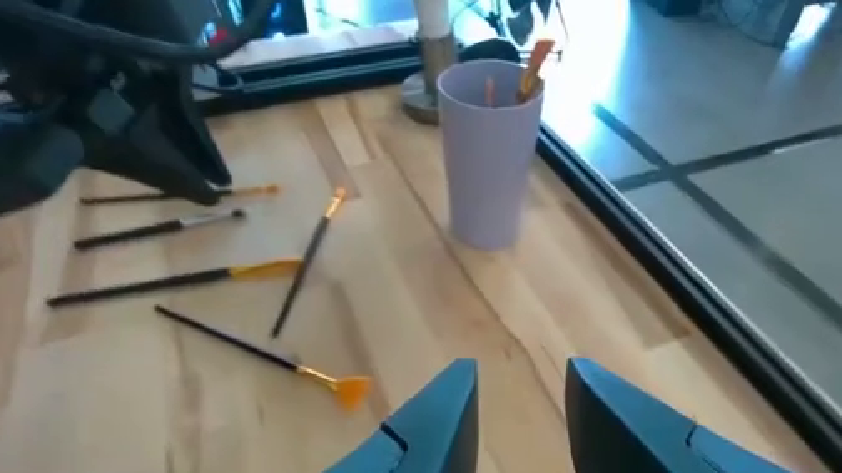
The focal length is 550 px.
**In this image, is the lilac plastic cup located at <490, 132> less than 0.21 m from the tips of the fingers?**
No

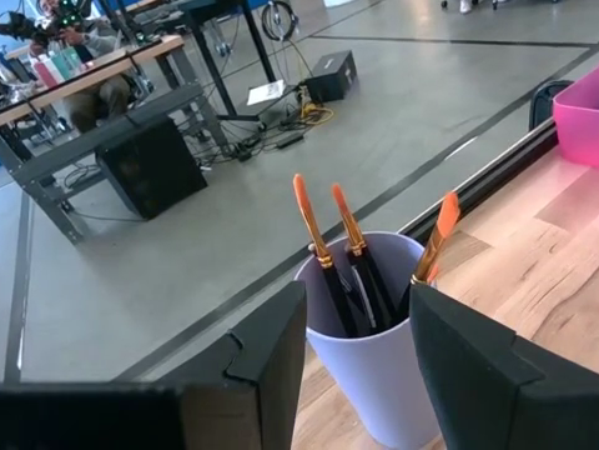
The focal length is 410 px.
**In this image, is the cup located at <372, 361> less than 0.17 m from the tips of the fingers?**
Yes

